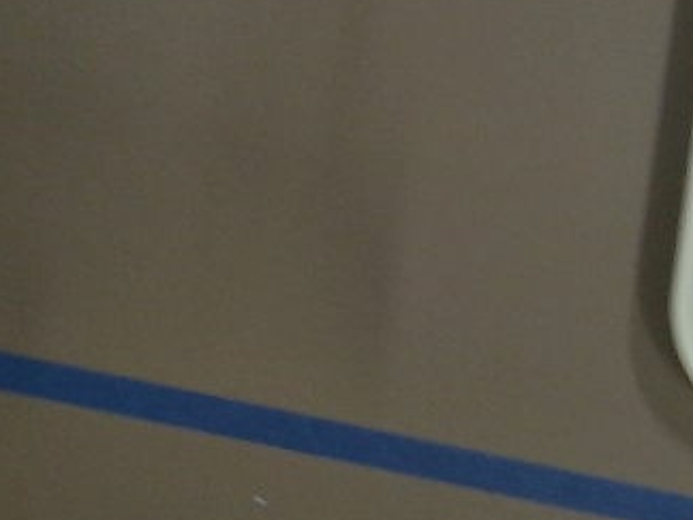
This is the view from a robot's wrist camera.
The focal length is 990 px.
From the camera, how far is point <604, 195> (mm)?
275 millimeters
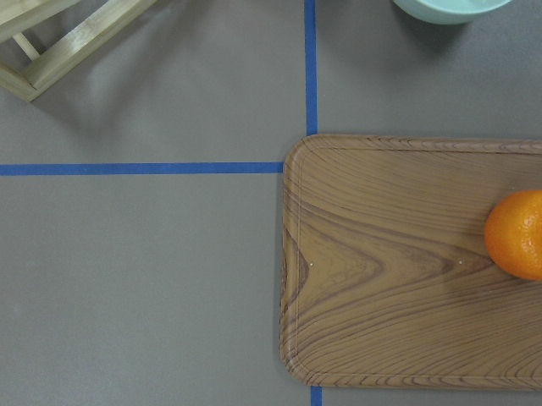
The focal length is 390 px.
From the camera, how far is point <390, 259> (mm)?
338 millimeters
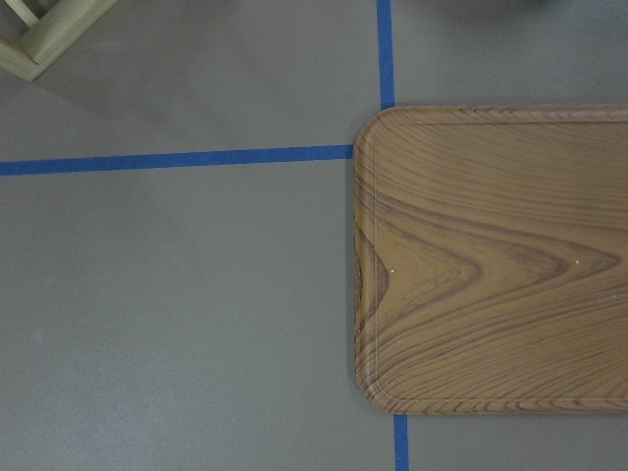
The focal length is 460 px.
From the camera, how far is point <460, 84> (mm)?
322 millimeters
